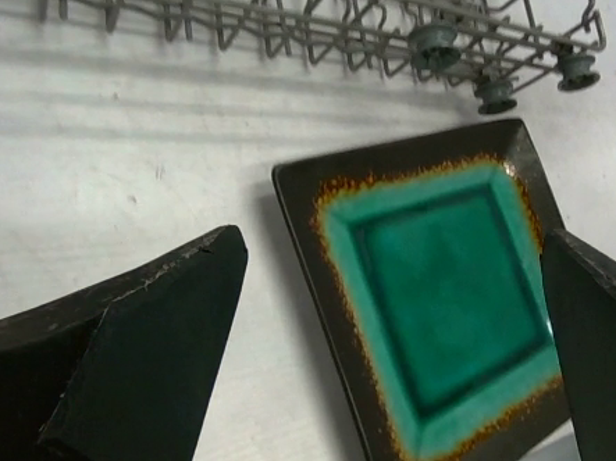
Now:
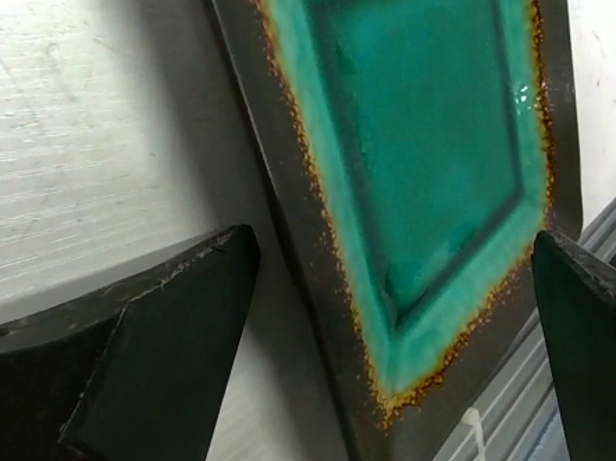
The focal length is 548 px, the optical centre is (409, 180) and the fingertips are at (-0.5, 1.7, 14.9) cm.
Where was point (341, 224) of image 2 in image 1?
[371, 339]
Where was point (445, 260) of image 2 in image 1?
[463, 378]
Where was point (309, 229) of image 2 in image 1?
[343, 336]
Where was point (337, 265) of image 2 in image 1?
[365, 361]
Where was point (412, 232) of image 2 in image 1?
[431, 354]
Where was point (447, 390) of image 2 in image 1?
out of view
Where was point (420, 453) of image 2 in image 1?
out of view
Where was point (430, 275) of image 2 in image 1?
[449, 386]
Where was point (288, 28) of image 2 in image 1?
[336, 240]
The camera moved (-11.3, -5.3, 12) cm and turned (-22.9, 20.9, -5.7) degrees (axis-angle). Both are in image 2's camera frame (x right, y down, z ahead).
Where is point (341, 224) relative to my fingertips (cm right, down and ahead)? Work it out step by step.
In image 1: (371, 339)
Lens distortion: small
With the camera's turn undone = (371, 339) rotated by (22.9, -20.9, 5.7) degrees = (152, 102)
Parallax in x = 152 - 341 = -189 px
Pixels from centre = 152 - 409 = -257 px
Depth = (focal length * move right - pixels from centre * move ahead) / parallax = (548 * (-11.3) - (-257) * 12) / (-189) = (-6192.4 - (-3084)) / (-189) = -3108.4 / (-189) = 16.4 cm
Right of the camera = (x - centre x) * depth / focal length = (341 - 409) * 16.4 / 548 = -2.0 cm
Down from the camera = (y - centre y) * depth / focal length = (224 - 180) * 16.4 / 548 = 1.3 cm
From the fingertips = (right, down, depth) - fingertips = (-2.0, 1.3, 16.4) - (-0.5, 1.7, 14.9) = (-1.5, -0.4, 1.5) cm
Between the fingers? maybe
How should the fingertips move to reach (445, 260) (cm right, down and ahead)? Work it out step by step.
In image 1: (463, 378)
Lens distortion: small
With the camera's turn undone = (463, 378) rotated by (22.9, -20.9, 5.7) degrees = (251, 146)
Parallax in x = 251 - 445 = -194 px
Pixels from centre = 251 - 409 = -158 px
Depth = (focal length * move right - pixels from centre * move ahead) / parallax = (548 * (-11.3) - (-158) * 12) / (-194) = (-6192.4 - (-1896)) / (-194) = -4296.4 / (-194) = 22.1 cm
Right of the camera = (x - centre x) * depth / focal length = (445 - 409) * 22.1 / 548 = 1.5 cm
Down from the camera = (y - centre y) * depth / focal length = (260 - 180) * 22.1 / 548 = 3.2 cm
From the fingertips = (right, down, depth) - fingertips = (1.5, 3.2, 22.1) - (-0.5, 1.7, 14.9) = (2.0, 1.5, 7.2) cm
Between the fingers? no
